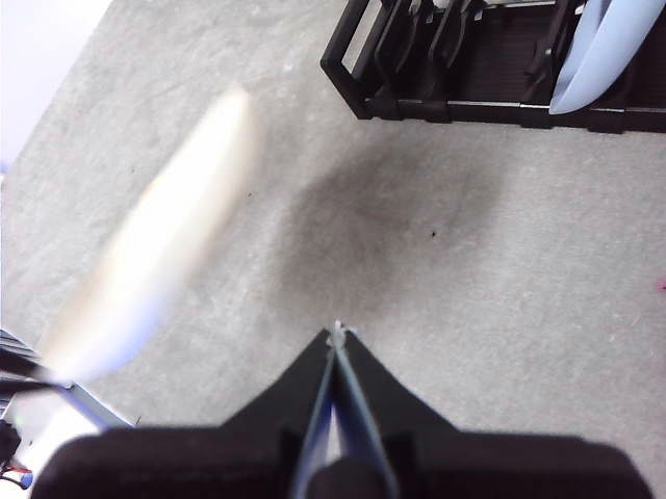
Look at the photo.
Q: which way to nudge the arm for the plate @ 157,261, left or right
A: Confirmed: left.
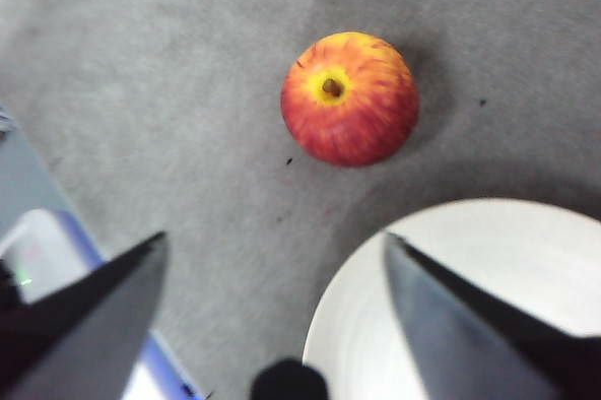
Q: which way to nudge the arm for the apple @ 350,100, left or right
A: Confirmed: right.
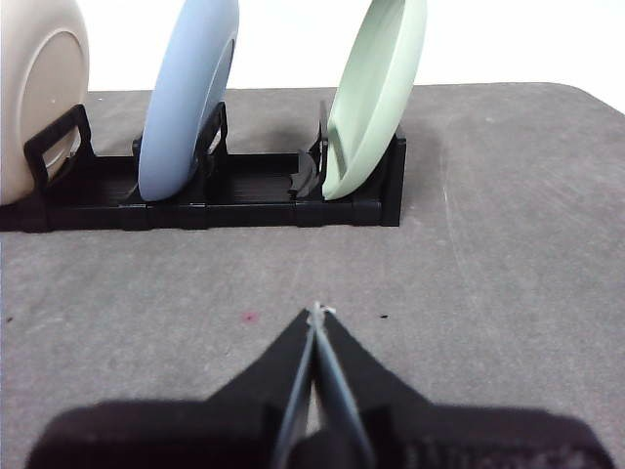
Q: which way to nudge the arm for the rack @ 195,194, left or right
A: Confirmed: left.
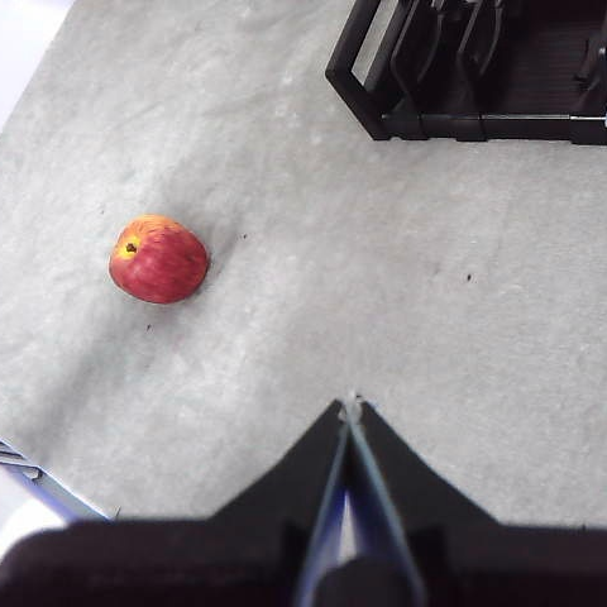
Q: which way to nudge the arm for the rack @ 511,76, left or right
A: Confirmed: right.
